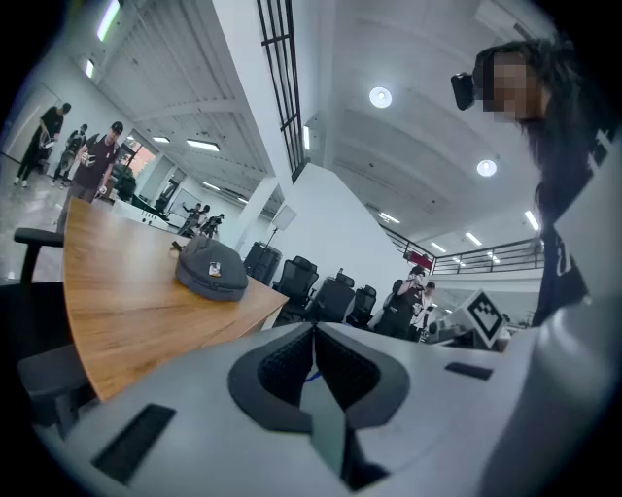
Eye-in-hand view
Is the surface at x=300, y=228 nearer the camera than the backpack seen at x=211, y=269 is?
Nope.
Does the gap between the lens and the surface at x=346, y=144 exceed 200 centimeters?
Yep.
